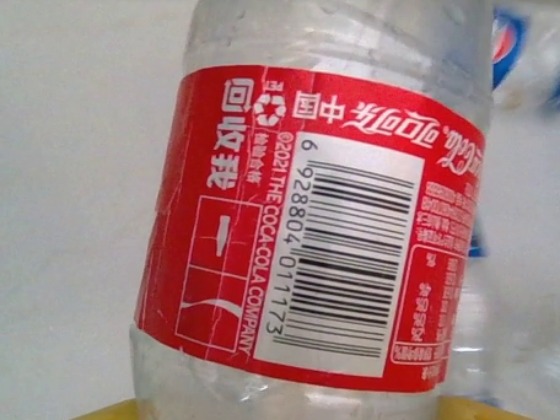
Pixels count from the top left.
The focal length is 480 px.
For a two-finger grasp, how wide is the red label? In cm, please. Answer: roughly 5.2 centimeters
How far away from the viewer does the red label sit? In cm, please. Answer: roughly 6.8 centimeters
